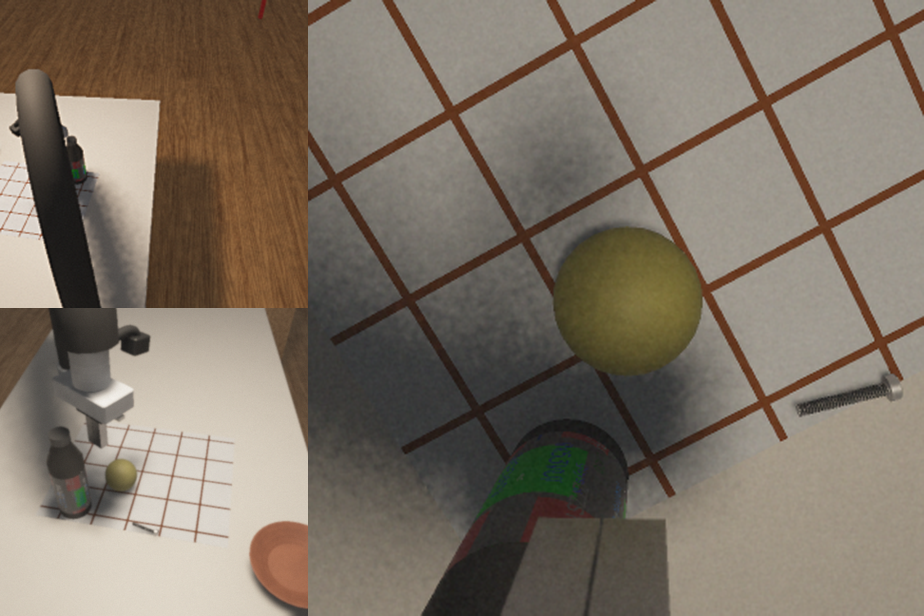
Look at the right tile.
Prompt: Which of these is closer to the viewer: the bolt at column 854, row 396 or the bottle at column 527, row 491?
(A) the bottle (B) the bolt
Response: A

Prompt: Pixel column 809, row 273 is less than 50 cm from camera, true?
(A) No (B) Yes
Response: B

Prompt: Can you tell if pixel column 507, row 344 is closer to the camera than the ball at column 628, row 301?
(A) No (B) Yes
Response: A

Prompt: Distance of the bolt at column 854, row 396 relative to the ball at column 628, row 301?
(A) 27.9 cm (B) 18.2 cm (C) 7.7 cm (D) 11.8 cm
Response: D

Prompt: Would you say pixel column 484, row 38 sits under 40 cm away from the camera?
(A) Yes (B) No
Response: A

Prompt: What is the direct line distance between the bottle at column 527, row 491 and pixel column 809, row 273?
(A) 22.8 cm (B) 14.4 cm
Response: B

